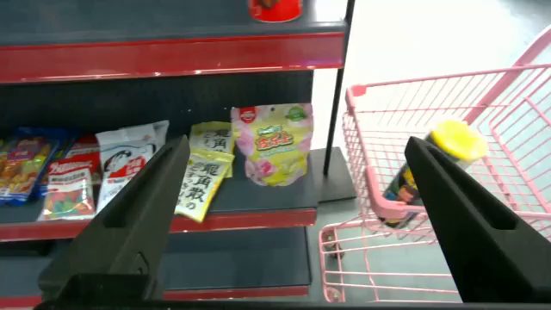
For the surface at (299, 31) and the surface at (236, 85), whose distance to the camera is larger?
(A) the surface at (299, 31)
(B) the surface at (236, 85)
B
Tell which is farther away: the surface at (242, 27) or the surface at (107, 101).
(A) the surface at (242, 27)
(B) the surface at (107, 101)
B
Does the camera see the surface at (479, 48) at a greater distance than the surface at (205, 123)?
(A) Yes
(B) No
A
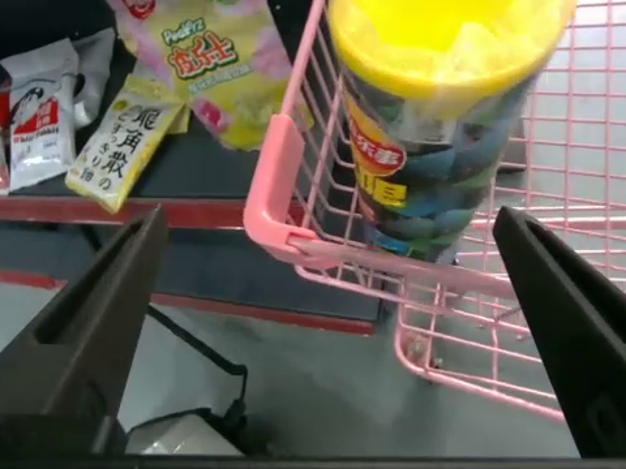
For the surface at (382, 338) and the can @ (446, 117), whose distance to the camera is larger?
(A) the can @ (446, 117)
(B) the surface at (382, 338)
B
Tell which is farther away: the surface at (244, 263) or the surface at (185, 309).
(A) the surface at (185, 309)
(B) the surface at (244, 263)
A
Does the camera see the surface at (434, 224) at a greater distance than the surface at (394, 381)?
(A) Yes
(B) No
B
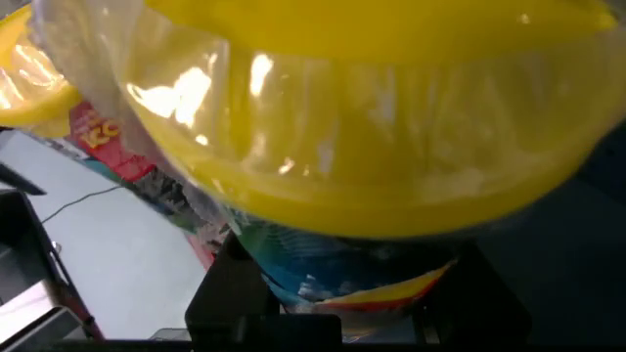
For the surface at (522, 283) and the surface at (33, 302), whose distance to the camera is larger?
(A) the surface at (33, 302)
(B) the surface at (522, 283)
A
Tell which is farther away: the surface at (553, 303) or the surface at (33, 298).
(A) the surface at (553, 303)
(B) the surface at (33, 298)
B
Does the camera see the surface at (573, 221) at a greater distance than the surface at (45, 258)?
(A) Yes
(B) No
B
